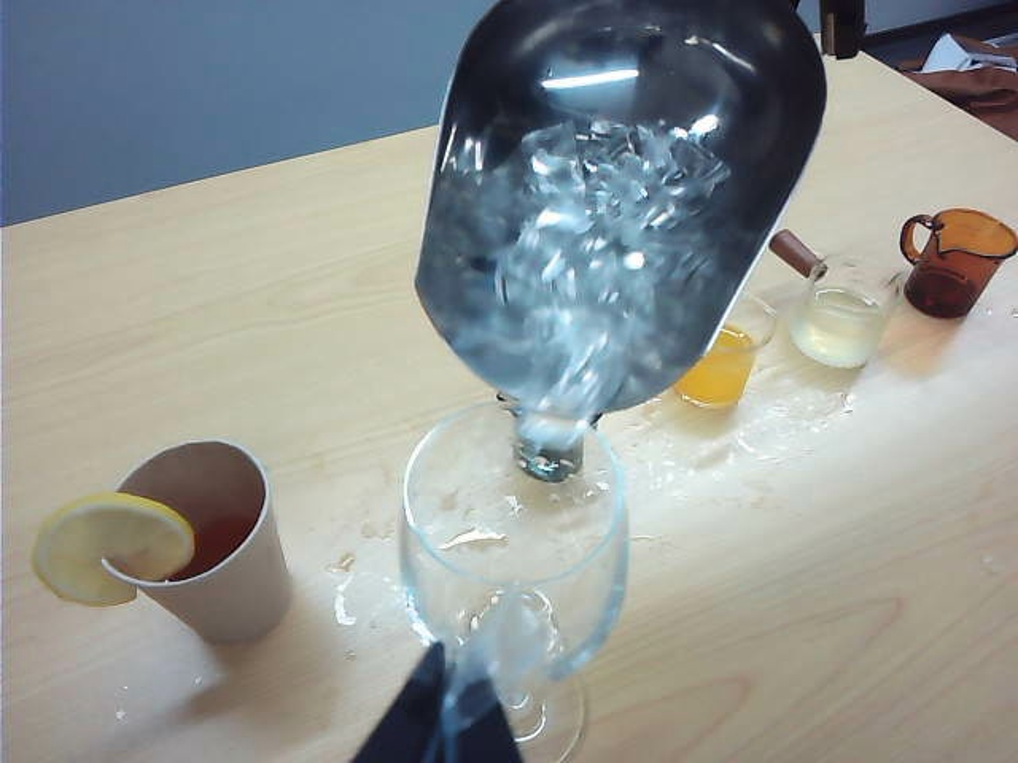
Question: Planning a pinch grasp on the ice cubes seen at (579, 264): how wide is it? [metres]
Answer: Close to 0.084 metres.

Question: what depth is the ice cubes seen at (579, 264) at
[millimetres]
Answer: 225 millimetres, roughly.

